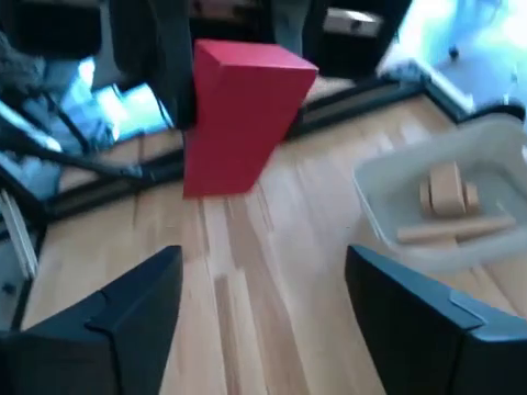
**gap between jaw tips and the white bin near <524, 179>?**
The white bin near <524, 179> is 45.0 cm away.

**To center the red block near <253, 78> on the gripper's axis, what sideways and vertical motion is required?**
The gripper should go 0.5 cm left and 5.2 cm up.

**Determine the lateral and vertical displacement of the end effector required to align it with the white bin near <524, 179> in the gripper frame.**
The alignment correction needed for the white bin near <524, 179> in the tool frame is 32.8 cm right and 6.8 cm down.

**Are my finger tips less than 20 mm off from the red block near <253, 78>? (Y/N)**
N

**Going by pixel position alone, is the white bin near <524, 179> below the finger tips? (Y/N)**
N.

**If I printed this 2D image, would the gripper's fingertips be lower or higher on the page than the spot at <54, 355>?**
In the 2D image, the gripper's fingertips appear higher than the spot at <54, 355>.

